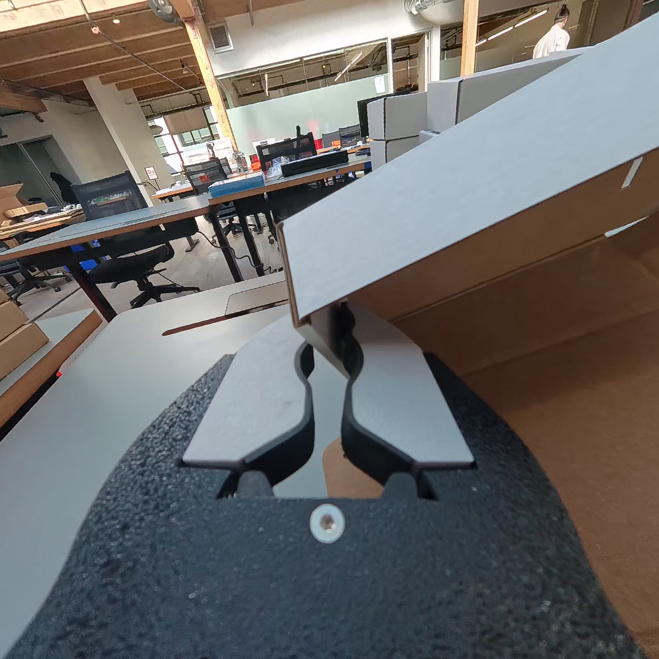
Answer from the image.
Q1. What is the depth value of point (16, 412)? (Unit: inches) A rough figure will do.
A1. About 17 inches

Q2. Which is nearer in depth, point (126, 355) or point (494, 305)?
A2. Point (494, 305)

Q3. Compute the depth of point (590, 323) in camera coordinates. (Unit: inches) A rough figure will do.
A3. About 7 inches

Q4. 10 inches: is point (490, 255) farther than that from the camera? (Y/N)
A4. N

Q5. Is it point (142, 441) or point (147, 380) that's farther from the camera?
A5. Point (147, 380)

Q6. Between point (142, 441) and point (490, 255), what's the distance? (Unit: inches) A rough figure will do.
A6. About 8 inches

